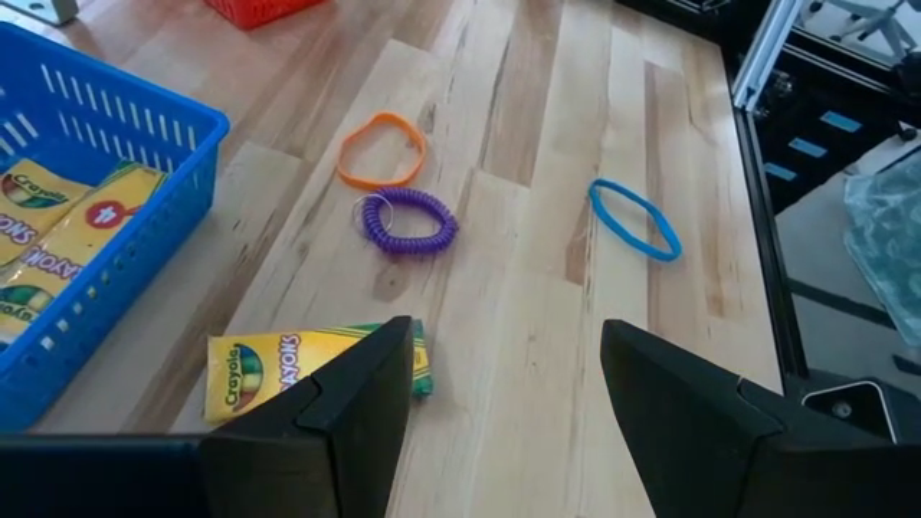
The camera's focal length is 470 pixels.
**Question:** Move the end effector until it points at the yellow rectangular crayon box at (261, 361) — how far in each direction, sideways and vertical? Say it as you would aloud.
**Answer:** left: ten centimetres / down: five centimetres

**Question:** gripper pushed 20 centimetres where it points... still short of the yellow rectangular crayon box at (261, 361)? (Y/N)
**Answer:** N

